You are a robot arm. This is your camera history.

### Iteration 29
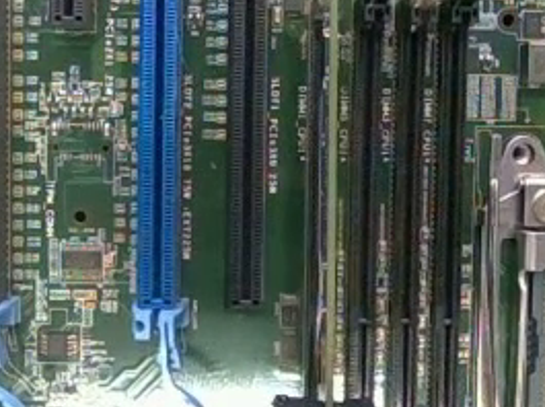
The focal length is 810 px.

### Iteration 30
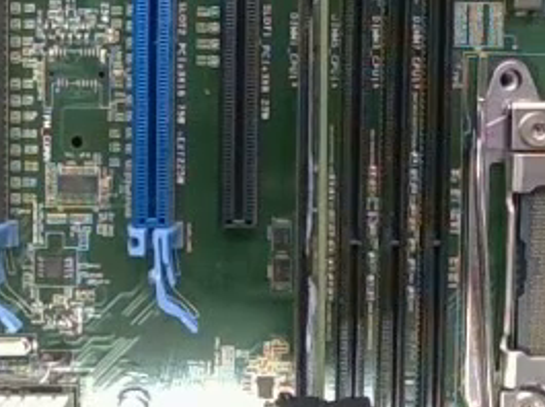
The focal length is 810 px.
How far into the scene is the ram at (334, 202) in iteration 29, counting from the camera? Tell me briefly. Approximately 0.195 meters.
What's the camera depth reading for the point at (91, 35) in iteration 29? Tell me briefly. That's 0.194 meters.
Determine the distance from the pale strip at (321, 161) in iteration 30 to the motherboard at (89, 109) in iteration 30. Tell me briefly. Somewhere around 0.059 meters.
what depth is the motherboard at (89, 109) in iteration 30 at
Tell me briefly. About 0.200 meters from the camera.
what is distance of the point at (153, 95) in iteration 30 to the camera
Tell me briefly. Its depth is about 0.194 meters.
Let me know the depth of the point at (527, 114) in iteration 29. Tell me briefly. 0.197 meters from the camera.
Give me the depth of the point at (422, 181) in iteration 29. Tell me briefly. Its depth is about 0.196 meters.
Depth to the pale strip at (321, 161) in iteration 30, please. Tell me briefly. It's about 0.200 meters away.
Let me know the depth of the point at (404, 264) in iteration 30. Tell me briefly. Estimated at 0.203 meters.
